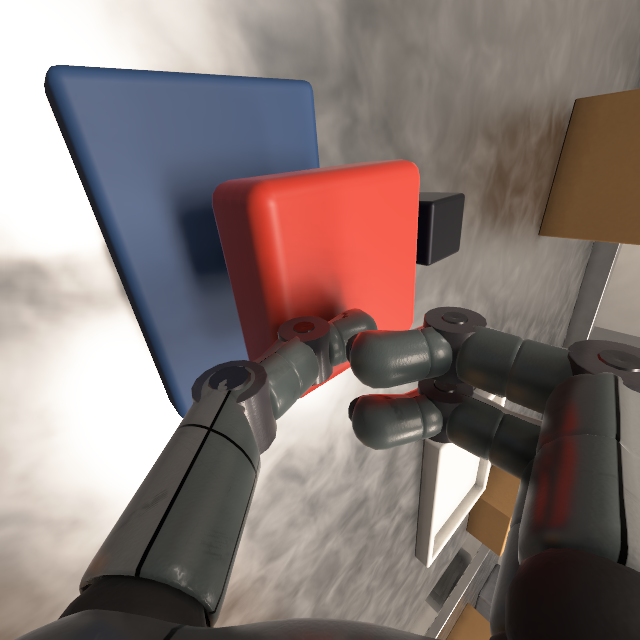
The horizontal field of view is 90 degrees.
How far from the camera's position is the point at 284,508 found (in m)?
0.337

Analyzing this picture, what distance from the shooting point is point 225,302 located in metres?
0.189

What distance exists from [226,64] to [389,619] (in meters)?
0.998

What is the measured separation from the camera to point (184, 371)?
7.28 inches

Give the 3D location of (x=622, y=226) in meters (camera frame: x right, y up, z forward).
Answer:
(0.487, 0.151, 0.512)

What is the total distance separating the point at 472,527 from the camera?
0.934 meters

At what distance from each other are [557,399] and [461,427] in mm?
31

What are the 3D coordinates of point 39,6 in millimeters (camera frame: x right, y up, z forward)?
(-114, 127, 129)

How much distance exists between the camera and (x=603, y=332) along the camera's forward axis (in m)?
2.136

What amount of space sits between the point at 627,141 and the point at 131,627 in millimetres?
738

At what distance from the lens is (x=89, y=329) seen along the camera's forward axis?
17.4cm

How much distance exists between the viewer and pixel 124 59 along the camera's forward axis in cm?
15.1

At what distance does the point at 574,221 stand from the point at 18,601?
0.802 m

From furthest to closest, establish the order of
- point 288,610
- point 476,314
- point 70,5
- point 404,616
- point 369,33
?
point 404,616
point 288,610
point 369,33
point 70,5
point 476,314

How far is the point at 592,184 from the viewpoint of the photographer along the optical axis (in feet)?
1.735

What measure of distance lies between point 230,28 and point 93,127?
0.342ft

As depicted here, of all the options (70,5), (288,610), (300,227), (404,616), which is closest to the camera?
(300,227)

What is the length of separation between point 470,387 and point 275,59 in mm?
219

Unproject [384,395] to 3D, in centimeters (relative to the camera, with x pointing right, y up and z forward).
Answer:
(2.0, -2.3, 9.8)

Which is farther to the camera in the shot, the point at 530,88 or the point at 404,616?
the point at 404,616

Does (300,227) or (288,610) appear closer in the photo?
(300,227)

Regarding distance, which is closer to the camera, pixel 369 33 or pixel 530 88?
pixel 369 33

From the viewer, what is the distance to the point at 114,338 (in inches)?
7.21
